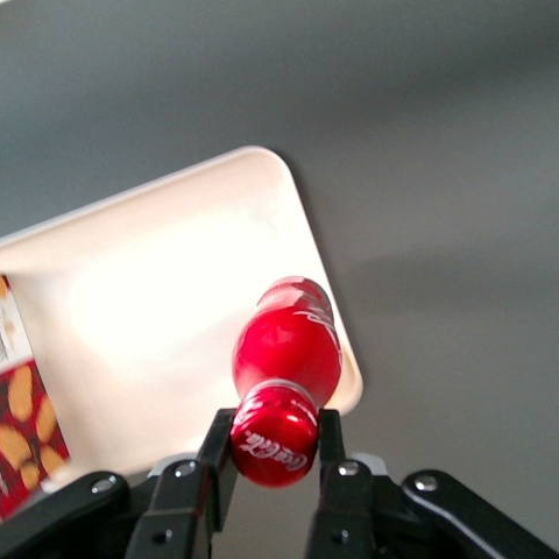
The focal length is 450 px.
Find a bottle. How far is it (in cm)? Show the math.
Location: (285, 349)
Edge pixels: (234, 380), (337, 383)
Size in the image = √((337 − 234)² + (383 − 380)²) = 103 px
Real size ≈ 4.2 cm
Distance from the camera = focal length × real size ÷ size in the image = 450 × 4.2 ÷ 103 = 18.3 cm
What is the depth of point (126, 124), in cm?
41.0
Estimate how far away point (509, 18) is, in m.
0.375
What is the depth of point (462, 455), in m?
0.441
